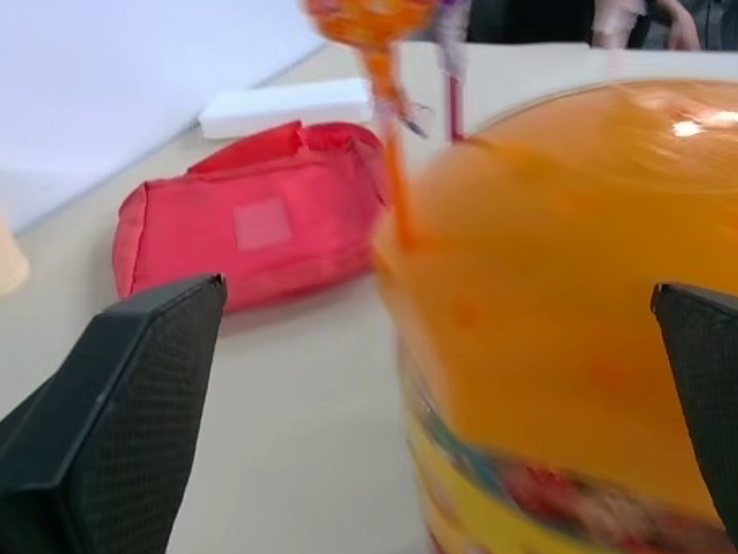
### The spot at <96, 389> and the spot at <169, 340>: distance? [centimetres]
1.5 centimeters

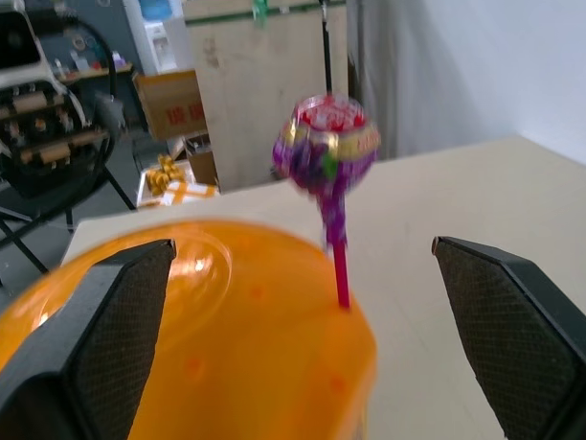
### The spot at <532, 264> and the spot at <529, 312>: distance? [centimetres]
1.4 centimeters

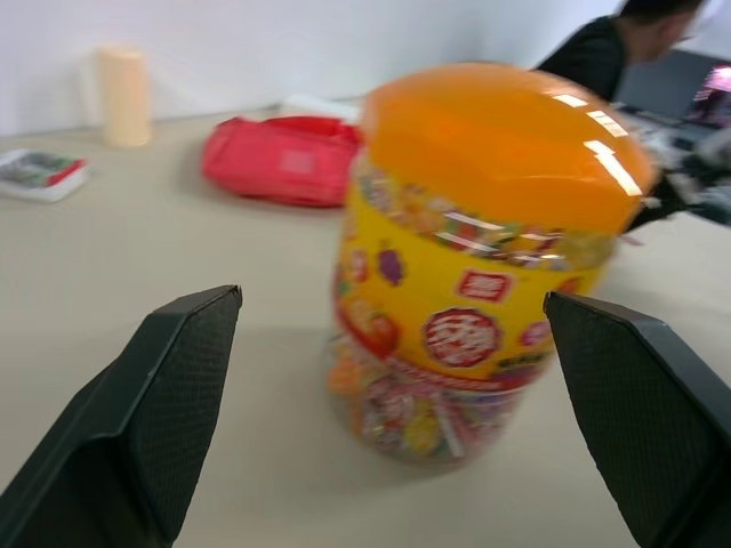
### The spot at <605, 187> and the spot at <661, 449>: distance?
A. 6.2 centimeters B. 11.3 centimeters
B

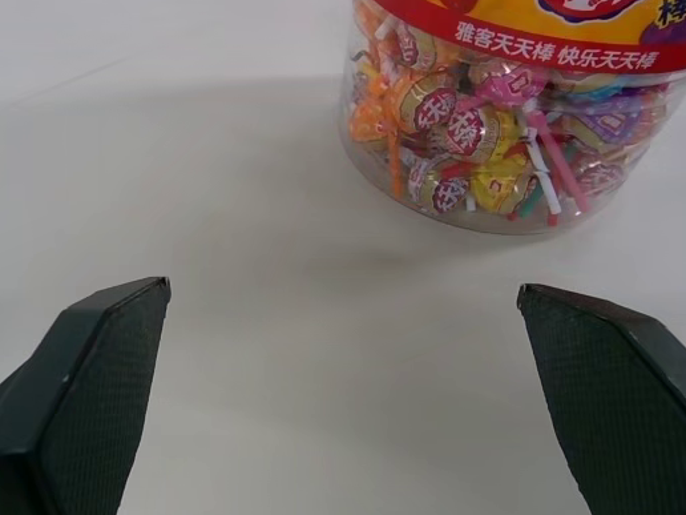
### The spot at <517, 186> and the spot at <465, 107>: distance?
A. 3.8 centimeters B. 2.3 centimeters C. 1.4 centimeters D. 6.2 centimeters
A

